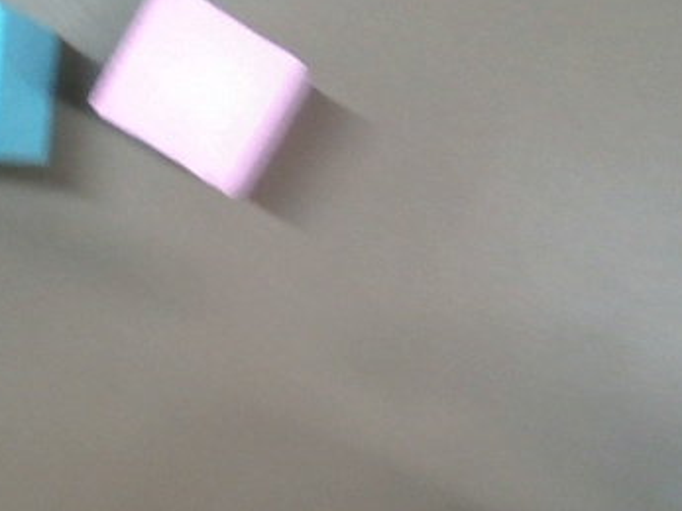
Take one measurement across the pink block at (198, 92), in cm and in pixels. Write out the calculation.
True size ≈ 5.9 cm
Endpoints: (161, 153), (241, 24)
Size in the image = √((241 - 161)² + (153 - 24)²) = 152 px
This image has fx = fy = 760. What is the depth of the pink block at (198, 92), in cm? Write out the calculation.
Distance from the camera = focal length · true size / size in the image = 760 · 5.9 / 152 = 29.5 cm
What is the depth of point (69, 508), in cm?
38.2
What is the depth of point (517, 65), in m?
0.358
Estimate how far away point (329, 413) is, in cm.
37.9
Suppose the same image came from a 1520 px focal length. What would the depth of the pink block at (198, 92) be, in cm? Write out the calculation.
Distance from the camera = focal length · true size / size in the image = 1520 · 5.9 / 152 = 59.0 cm
